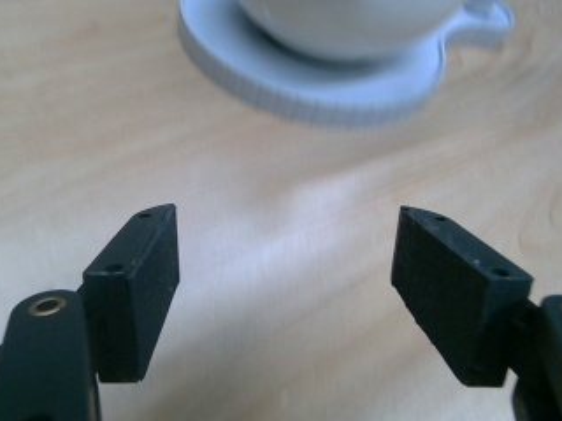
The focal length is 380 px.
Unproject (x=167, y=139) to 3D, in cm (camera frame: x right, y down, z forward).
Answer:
(-5.4, -3.3, 17.6)

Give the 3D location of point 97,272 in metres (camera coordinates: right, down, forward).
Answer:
(-0.033, 0.011, 0.066)

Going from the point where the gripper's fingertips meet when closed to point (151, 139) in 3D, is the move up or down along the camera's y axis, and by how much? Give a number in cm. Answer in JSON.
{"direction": "up", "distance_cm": 4.1}

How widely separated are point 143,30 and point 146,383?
7.67 inches

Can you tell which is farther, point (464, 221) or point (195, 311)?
point (464, 221)

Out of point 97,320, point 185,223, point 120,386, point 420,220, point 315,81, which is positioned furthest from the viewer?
point 315,81

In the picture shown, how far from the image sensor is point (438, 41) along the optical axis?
262 mm

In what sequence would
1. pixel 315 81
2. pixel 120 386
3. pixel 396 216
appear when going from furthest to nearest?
pixel 315 81 → pixel 396 216 → pixel 120 386

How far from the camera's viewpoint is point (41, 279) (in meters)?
0.126

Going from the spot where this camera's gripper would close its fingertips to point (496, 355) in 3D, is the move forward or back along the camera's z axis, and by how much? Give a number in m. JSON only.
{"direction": "back", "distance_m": 0.040}

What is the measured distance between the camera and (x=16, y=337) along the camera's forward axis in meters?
0.055

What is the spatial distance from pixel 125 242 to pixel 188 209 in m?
0.080

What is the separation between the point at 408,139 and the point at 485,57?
0.134 metres

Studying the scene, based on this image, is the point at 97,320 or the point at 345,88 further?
the point at 345,88

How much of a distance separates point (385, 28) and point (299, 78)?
4.7 cm

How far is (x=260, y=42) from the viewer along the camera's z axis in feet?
0.701

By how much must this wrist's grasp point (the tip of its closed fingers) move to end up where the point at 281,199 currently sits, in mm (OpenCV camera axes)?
(0, -13, 58)

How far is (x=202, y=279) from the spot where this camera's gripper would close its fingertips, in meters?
0.044

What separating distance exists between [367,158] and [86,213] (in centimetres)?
13.6

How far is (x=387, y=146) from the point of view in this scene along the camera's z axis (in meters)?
0.209

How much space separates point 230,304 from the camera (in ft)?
0.455

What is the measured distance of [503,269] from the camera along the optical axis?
0.073 metres

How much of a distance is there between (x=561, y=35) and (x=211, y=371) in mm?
397

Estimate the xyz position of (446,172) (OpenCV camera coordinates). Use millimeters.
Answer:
(87, -20, 208)

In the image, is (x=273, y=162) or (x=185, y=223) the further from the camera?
(x=273, y=162)

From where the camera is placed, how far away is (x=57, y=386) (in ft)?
0.152

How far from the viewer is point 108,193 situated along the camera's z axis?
5.97 inches
